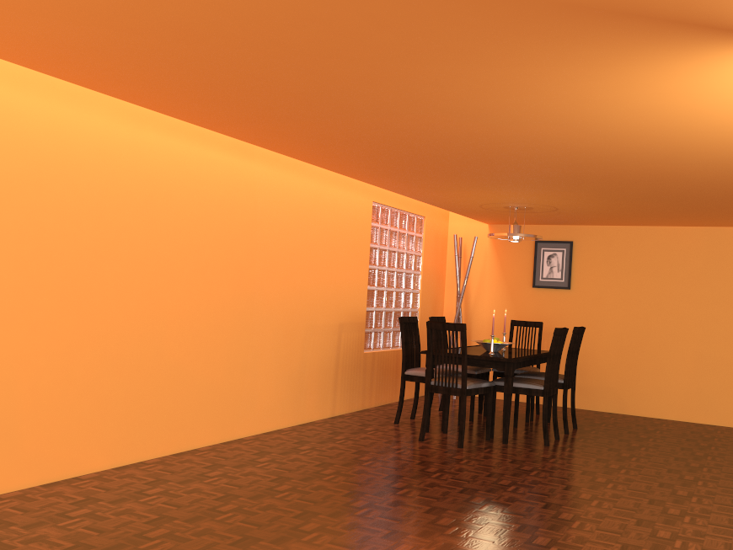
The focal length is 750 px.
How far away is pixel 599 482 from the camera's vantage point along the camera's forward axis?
13.3 ft

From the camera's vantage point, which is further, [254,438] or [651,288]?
[651,288]

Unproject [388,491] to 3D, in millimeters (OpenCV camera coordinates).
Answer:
(109, 1055, 3621)

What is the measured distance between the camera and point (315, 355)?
5448 millimetres

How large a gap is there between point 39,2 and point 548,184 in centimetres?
331

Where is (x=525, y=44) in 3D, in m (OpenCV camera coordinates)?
(0.47, -0.68, 2.19)

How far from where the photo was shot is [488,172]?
4409mm

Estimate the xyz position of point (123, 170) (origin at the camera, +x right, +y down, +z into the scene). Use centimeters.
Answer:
(-122, -52, 378)

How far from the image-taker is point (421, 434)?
16.2 feet

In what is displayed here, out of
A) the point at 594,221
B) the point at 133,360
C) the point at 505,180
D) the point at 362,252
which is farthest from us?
the point at 594,221

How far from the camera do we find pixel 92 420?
12.0 feet

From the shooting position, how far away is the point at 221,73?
271 centimetres

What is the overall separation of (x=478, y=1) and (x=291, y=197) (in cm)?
329

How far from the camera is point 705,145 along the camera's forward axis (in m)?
3.35

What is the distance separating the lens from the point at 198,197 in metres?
4.27

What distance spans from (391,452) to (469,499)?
1017 mm

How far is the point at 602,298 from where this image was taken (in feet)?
22.5

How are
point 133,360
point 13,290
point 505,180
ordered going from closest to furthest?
point 13,290 < point 133,360 < point 505,180

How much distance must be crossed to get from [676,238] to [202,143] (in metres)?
4.36

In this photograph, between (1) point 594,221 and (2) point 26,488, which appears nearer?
(2) point 26,488

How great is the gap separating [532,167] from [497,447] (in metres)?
1.87

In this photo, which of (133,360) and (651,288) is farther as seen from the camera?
(651,288)

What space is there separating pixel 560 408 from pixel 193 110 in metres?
4.82
